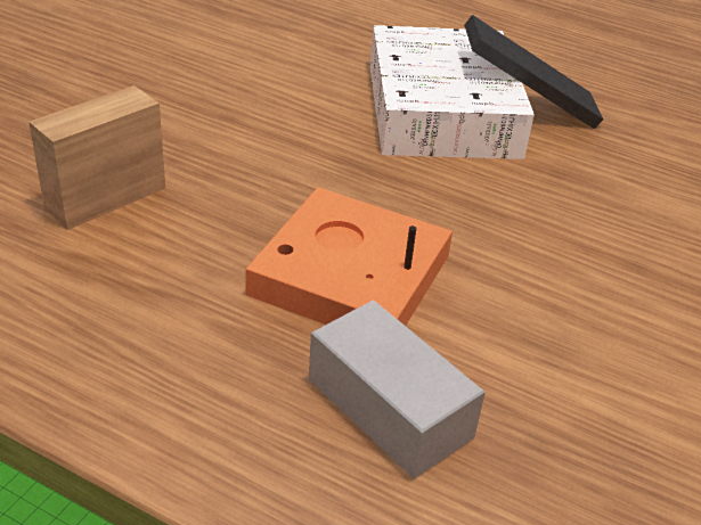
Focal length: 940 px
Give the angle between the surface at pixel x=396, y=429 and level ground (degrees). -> 90°
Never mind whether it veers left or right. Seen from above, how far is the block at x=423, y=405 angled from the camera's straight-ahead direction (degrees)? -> 43°
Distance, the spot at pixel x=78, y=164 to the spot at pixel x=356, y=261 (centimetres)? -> 17.8 centimeters
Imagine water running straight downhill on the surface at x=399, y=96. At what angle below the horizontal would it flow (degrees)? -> 0°
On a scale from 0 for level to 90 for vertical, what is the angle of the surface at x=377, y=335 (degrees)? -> 0°
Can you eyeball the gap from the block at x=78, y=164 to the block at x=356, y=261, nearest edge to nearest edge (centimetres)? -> 9.9 centimeters
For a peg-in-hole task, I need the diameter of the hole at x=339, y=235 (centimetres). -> 3.0 centimeters
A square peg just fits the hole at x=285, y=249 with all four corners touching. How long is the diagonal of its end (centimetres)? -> 1.0 centimeters
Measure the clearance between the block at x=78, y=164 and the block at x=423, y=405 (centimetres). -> 19.2 centimeters
